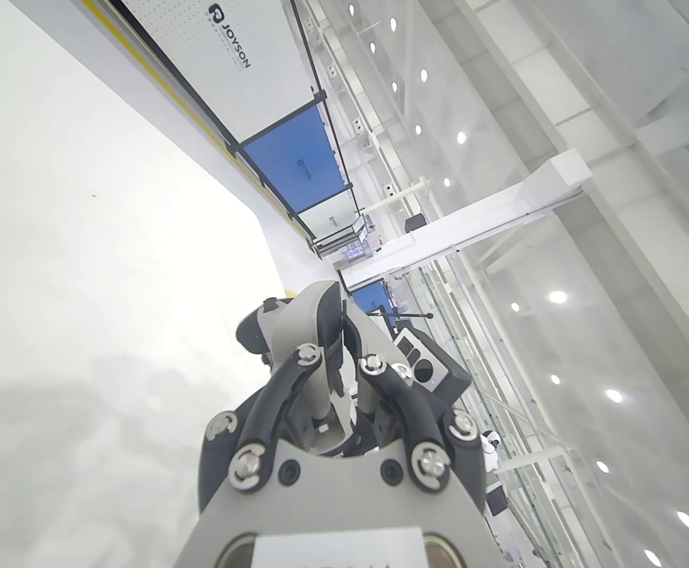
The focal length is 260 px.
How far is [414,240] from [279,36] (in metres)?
2.276

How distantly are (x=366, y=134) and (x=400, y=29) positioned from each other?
1.455m

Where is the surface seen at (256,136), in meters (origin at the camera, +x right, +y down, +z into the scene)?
(-0.729, -1.472, 2.210)

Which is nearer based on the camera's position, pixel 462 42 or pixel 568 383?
pixel 462 42

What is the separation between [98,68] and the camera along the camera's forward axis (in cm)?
113.3

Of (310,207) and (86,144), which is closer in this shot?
(86,144)

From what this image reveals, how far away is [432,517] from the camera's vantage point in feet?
0.170

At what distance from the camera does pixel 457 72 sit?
121.13 inches

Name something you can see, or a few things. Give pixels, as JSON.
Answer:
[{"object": "strap", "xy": [413, 315]}]

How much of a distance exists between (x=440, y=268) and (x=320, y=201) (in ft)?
9.487

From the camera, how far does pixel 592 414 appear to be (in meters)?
3.003

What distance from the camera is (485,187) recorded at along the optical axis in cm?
334.3

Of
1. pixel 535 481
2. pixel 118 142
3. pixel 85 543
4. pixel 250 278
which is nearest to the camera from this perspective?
pixel 85 543

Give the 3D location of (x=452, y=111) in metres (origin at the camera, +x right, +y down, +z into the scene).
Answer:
(1.637, -2.646, 3.409)

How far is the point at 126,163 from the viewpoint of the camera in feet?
1.062

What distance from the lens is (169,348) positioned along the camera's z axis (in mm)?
282

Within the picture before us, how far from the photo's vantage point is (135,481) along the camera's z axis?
198mm

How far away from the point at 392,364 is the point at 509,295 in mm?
4701
